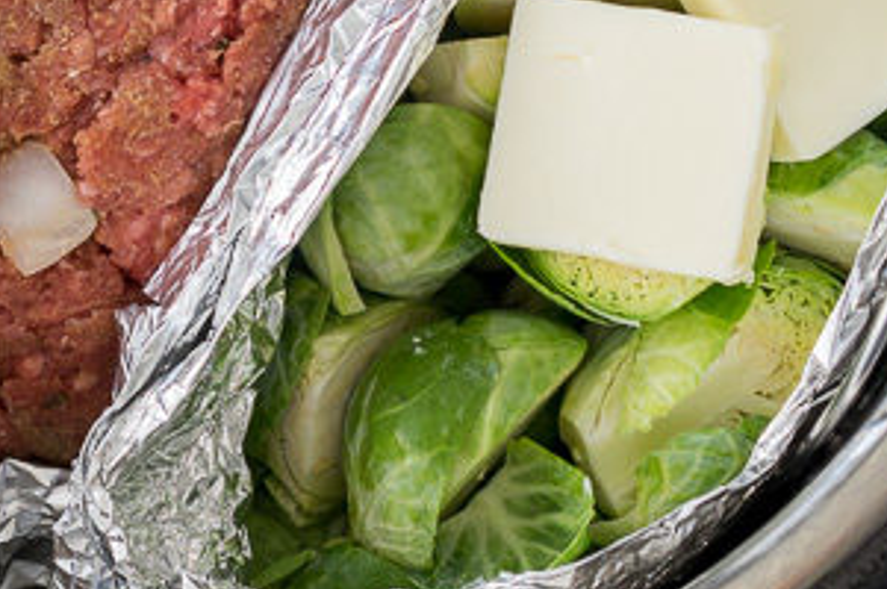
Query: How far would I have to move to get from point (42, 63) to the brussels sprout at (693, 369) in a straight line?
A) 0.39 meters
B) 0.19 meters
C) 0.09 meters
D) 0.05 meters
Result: C
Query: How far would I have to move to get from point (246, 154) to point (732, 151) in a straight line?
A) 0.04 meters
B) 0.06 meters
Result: B
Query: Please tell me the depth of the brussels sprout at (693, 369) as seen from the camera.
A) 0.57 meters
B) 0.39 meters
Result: B
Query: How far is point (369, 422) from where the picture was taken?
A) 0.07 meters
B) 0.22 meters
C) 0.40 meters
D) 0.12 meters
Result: C
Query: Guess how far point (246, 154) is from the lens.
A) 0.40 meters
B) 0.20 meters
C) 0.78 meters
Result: A
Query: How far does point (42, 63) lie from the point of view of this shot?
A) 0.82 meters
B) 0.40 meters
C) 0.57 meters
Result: B
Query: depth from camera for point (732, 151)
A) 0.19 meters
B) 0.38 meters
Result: B
